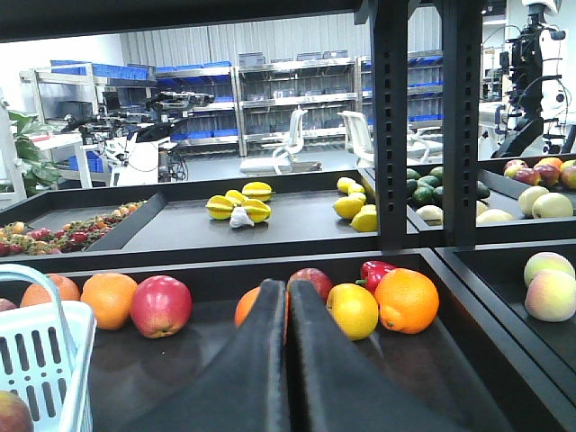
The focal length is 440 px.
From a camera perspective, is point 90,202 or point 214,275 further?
point 90,202

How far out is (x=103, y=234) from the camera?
1220mm

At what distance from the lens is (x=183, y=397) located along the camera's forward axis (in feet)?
0.217

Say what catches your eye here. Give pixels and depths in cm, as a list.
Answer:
- basket (36, 360): 50.9 cm

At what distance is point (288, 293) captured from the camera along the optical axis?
4.35 inches

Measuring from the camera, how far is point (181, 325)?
71.7cm

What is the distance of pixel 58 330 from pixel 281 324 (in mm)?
357

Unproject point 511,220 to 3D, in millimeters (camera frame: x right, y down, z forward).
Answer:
(448, 38, 930)

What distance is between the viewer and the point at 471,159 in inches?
31.31

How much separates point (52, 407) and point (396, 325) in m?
0.458

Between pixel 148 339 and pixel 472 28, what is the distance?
733 millimetres

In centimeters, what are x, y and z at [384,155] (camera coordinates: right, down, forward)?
(16.3, -8.5, 80.2)

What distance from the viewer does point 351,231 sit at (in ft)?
3.777

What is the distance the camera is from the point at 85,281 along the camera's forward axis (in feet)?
2.692

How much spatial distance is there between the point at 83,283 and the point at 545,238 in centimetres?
91.0

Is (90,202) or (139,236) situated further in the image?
(90,202)

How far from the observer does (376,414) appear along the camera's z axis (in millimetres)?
62

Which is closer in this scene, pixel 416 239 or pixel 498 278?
pixel 498 278
